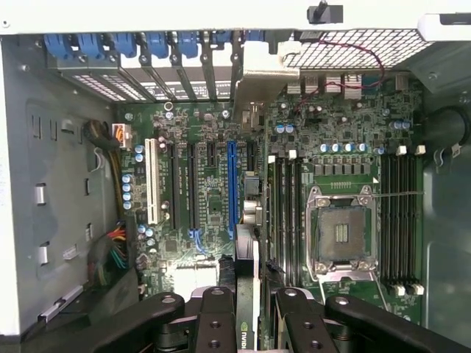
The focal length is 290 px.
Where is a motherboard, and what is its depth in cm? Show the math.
Position in the image: (335, 161)
Endpoints: (124, 201), (421, 201)
Apparent span = 421 - 124 = 297 px
Real span ≈ 31.5 cm
Depth = focal length · real span / apparent span = 290 · 31.5 / 297 = 30.8 cm
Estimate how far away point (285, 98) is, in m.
0.298
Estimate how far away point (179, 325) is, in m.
0.095
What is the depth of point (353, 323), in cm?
8.7
